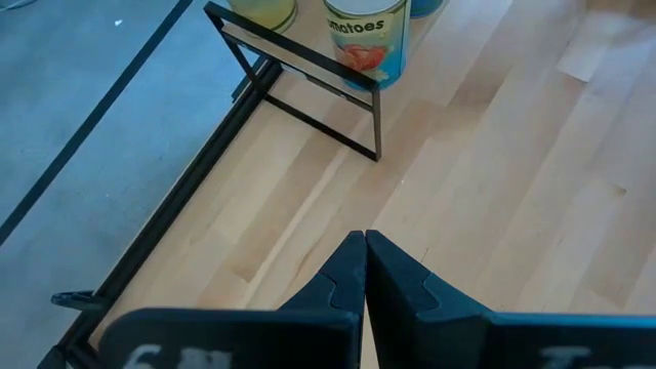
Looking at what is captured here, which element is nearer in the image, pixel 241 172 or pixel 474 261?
pixel 474 261

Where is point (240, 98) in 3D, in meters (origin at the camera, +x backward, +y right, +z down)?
(-0.488, -0.133, -0.131)

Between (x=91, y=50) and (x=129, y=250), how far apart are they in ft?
5.873

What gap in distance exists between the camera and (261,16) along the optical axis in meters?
0.324

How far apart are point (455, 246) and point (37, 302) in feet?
5.771

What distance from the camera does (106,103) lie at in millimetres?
1616

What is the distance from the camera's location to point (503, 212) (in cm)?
40.9

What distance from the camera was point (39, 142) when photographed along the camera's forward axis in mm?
1616

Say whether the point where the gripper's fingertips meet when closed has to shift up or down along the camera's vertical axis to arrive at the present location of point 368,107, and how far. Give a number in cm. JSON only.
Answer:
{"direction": "up", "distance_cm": 9.6}

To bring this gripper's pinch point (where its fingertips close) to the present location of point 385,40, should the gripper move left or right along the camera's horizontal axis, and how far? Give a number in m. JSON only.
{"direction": "right", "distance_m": 0.032}

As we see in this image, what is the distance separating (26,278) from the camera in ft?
4.696

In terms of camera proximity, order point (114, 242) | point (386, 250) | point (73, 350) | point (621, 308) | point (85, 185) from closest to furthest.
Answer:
1. point (386, 250)
2. point (621, 308)
3. point (73, 350)
4. point (114, 242)
5. point (85, 185)

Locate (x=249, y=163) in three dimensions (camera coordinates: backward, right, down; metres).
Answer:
(-0.481, -0.117, -0.035)

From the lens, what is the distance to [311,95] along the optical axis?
0.494 meters

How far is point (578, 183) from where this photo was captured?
0.404 meters

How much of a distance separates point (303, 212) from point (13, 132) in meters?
1.996

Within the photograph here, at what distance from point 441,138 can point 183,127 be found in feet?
4.448

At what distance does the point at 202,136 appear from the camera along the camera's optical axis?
1.479m

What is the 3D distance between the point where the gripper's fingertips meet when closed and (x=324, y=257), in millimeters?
328

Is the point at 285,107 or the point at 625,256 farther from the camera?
the point at 285,107

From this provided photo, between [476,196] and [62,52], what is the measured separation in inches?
87.25

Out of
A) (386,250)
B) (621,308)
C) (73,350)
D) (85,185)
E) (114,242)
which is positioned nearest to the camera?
(386,250)

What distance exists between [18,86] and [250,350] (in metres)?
2.418

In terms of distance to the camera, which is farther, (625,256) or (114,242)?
(114,242)

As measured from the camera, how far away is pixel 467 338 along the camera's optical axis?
40mm

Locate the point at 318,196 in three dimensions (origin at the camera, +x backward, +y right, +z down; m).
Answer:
(-0.452, -0.017, 0.011)

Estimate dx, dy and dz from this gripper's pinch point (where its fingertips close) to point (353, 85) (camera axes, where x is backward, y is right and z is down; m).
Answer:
(-0.184, 0.010, -0.110)
